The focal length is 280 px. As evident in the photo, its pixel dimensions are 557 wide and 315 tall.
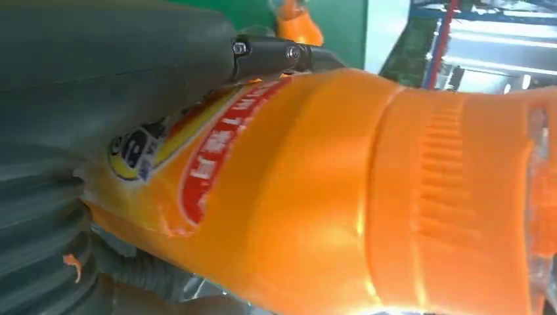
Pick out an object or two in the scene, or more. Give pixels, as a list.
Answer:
- bottle (316,197)

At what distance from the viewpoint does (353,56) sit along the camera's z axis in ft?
2.575
